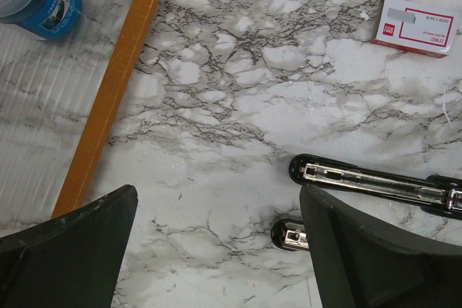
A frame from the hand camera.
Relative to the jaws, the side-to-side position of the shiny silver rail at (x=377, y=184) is 0.132 metres to the right.
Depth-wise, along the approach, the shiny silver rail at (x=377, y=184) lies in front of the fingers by 0.053 metres.
